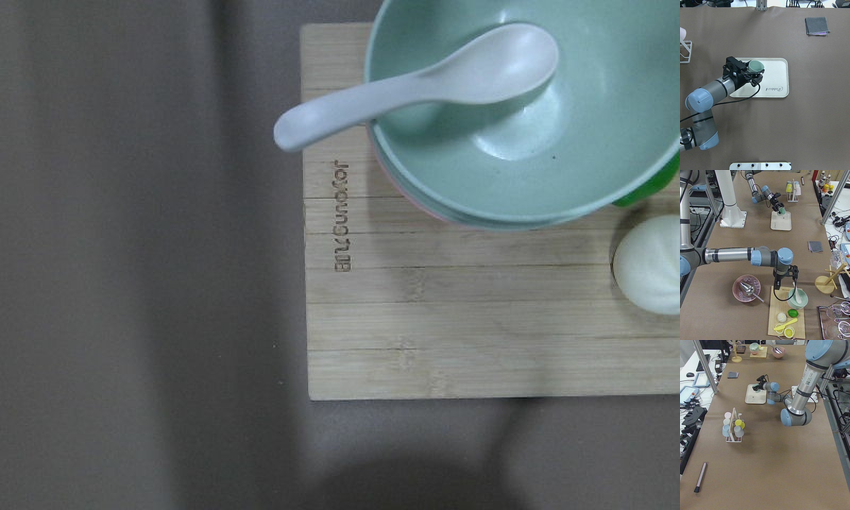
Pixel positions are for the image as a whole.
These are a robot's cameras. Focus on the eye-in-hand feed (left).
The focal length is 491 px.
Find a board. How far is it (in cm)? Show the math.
Pixel: (446, 320)
Edge pixels: (305, 263), (610, 259)
Apparent size = sqrt((610 - 305)^2 + (263 - 259)^2) = 305 px
Real size ≈ 19.6 cm
Distance = focal length * real size / apparent size = 491 * 19.6 / 305 = 31.6 cm
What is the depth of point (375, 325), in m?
0.318
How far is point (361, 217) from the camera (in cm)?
31.4
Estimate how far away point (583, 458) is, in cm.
32.7
